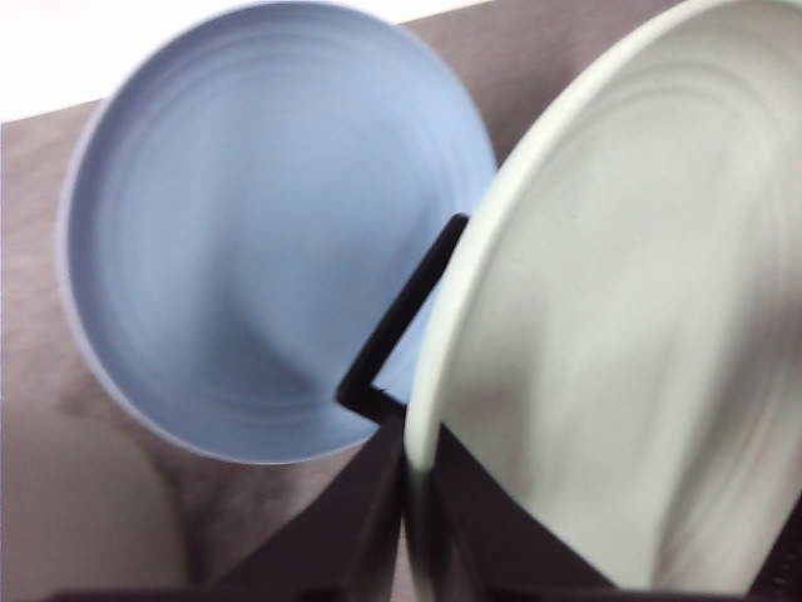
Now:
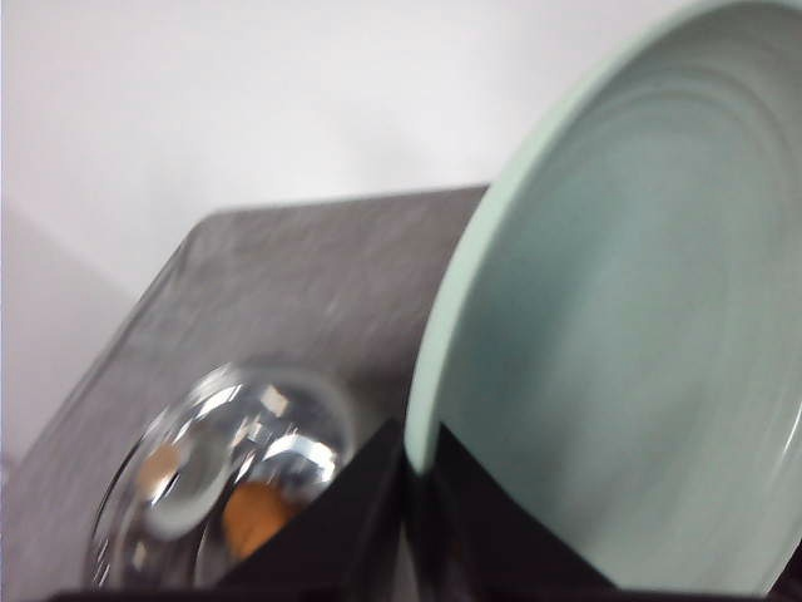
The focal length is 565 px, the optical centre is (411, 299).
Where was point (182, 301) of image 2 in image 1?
out of view
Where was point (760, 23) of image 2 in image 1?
moved
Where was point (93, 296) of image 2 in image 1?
out of view
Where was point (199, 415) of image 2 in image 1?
out of view
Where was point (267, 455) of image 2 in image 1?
out of view
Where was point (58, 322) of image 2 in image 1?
out of view
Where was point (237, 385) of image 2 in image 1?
out of view
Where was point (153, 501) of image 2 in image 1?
out of view
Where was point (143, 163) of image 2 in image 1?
out of view
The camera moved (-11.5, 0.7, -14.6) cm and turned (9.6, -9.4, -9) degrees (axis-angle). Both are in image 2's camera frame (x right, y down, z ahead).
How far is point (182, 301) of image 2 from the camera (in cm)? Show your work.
In image 1: out of view, so can't triangulate
Depth by eye ≈ 88.3 cm
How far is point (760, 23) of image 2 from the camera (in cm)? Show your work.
In image 1: it moved, so can't triangulate
Depth by eye ≈ 12.7 cm
